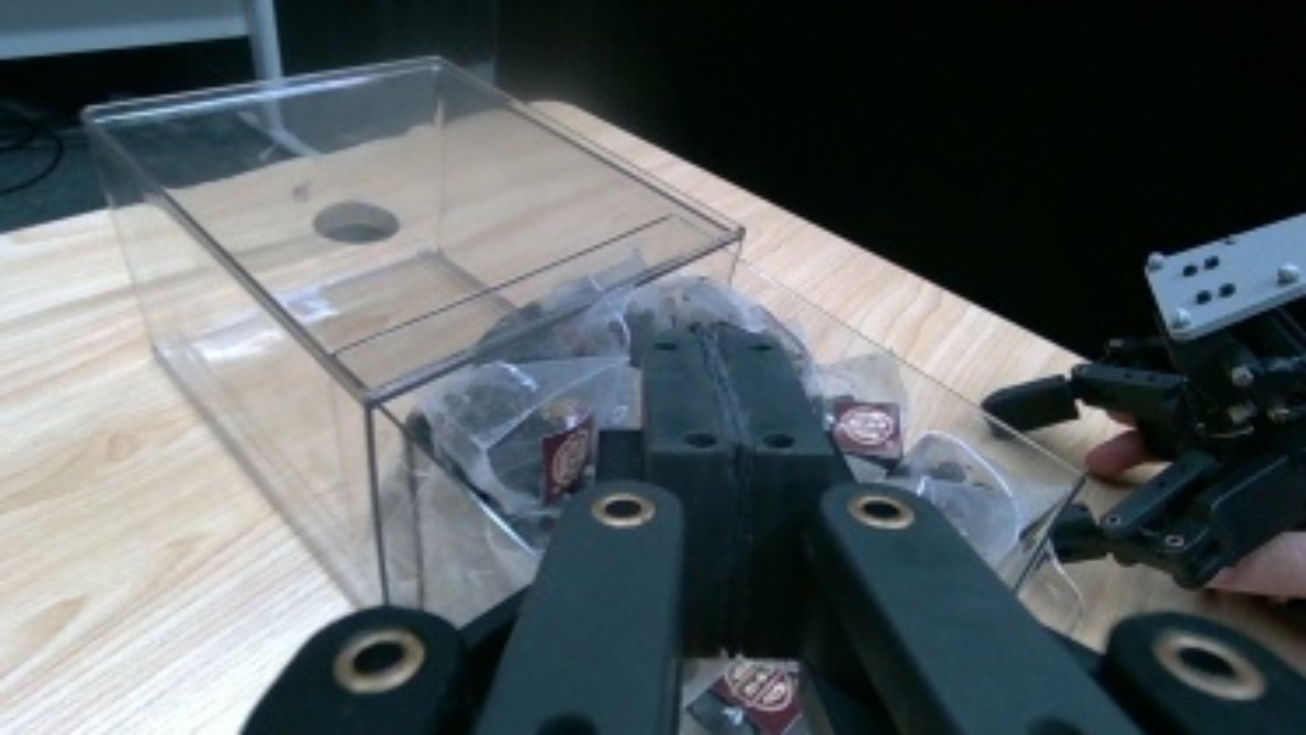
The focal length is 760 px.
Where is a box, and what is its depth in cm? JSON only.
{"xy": [358, 208], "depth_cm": 37.4}
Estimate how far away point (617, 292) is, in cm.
23.7
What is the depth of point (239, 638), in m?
0.244
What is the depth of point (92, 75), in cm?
186.3
